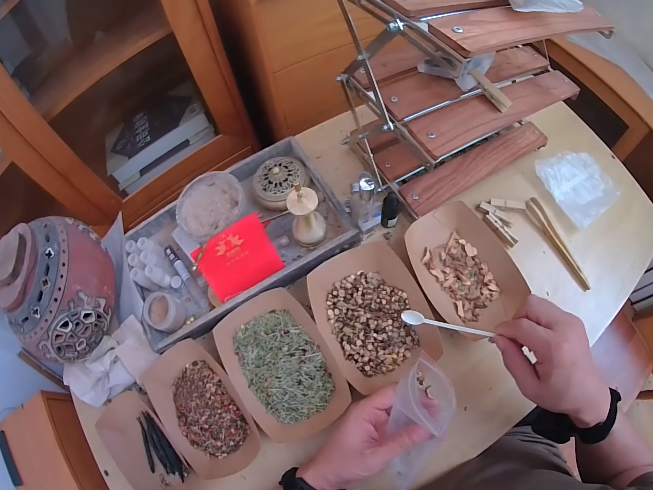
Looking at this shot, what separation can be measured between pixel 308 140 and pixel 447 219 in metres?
0.249

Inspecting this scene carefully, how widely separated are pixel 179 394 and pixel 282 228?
26.9 cm

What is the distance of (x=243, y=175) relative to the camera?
443mm

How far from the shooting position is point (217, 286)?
380 mm

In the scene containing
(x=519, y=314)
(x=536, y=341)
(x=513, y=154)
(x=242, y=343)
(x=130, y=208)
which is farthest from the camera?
(x=130, y=208)

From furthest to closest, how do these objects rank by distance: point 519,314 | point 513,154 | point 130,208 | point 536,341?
point 130,208 > point 513,154 > point 519,314 > point 536,341

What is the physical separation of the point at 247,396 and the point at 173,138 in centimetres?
54.8

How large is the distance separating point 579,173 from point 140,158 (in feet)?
2.869

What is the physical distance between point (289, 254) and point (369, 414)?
224 mm

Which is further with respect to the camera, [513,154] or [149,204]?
[149,204]

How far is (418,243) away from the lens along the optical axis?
40.2 centimetres

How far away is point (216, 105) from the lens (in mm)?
569

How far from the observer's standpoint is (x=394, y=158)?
0.429m

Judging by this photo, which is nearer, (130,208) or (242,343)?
(242,343)

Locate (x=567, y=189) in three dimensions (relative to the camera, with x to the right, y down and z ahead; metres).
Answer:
(0.385, -0.087, 0.406)

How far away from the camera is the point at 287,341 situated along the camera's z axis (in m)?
0.370

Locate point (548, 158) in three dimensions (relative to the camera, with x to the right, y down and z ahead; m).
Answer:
(0.368, -0.143, 0.431)

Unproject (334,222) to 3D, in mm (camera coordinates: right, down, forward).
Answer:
(11, -30, 433)

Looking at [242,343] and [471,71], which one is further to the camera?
[242,343]

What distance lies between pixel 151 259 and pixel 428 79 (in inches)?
16.54

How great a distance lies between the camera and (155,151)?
61.8cm

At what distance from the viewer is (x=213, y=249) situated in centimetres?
36.8

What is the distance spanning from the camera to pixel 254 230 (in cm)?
37.9
